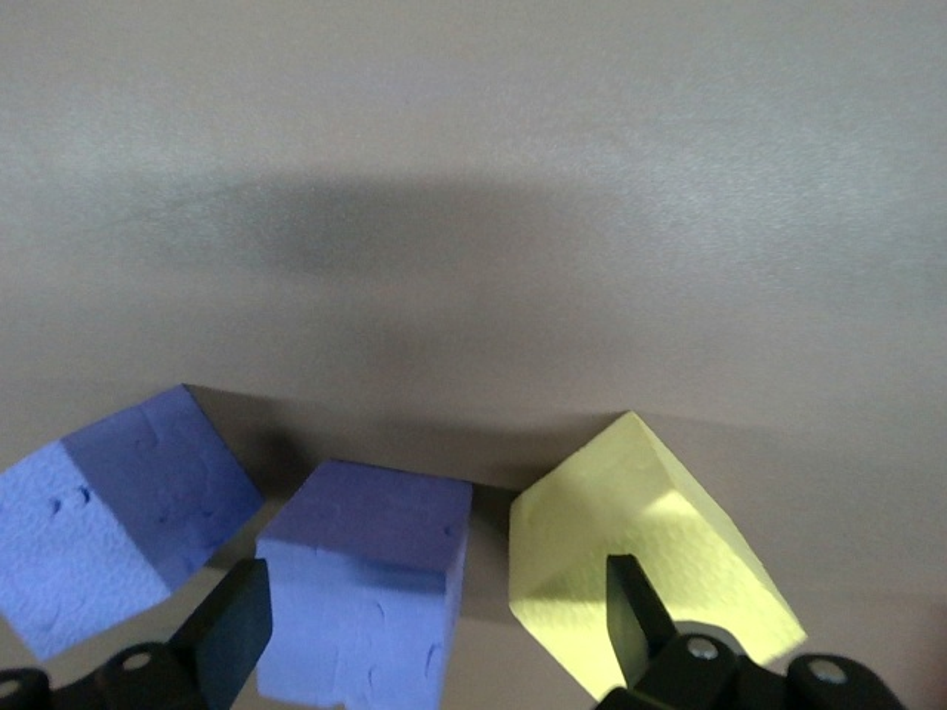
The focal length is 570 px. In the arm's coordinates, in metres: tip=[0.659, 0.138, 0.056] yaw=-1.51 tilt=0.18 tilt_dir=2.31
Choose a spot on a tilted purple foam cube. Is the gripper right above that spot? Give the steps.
Tilted purple foam cube: pixel (119, 533)
Spot straight below the gripper: (448, 538)
Error right in the picture ≈ -0.099 m
Error up in the picture ≈ 0.005 m
Picture right, in the arm's axes = (cos(yaw), sin(yaw)) = (cos(-1.51), sin(-1.51)) = (0.061, -0.998)
Picture up, in the arm's axes = (-sin(yaw), cos(yaw)) = (0.998, 0.061)
Move = error right × picture right + error up × picture up = -0.099 × (0.061, -0.998) + 0.005 × (0.998, 0.061) = (-0.001, 0.099) m
Goal = tip + move = (0.659, 0.138) + (-0.001, 0.099) = (0.658, 0.237) m
Distance to move = √((-0.001)² + 0.099²) = 0.099 m
Lined up (within 0.02 m)? 0.099 ≥ 0.02, so no
